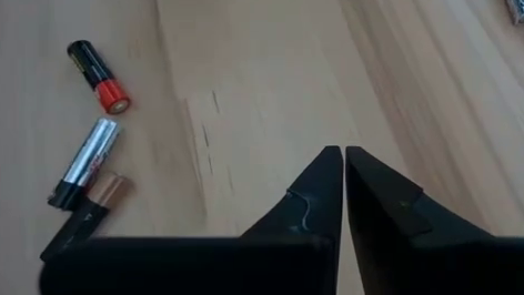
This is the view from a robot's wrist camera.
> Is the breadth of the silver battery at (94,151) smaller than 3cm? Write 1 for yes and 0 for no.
1
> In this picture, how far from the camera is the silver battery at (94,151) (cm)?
18.8cm
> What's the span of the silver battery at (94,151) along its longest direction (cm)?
3.6cm
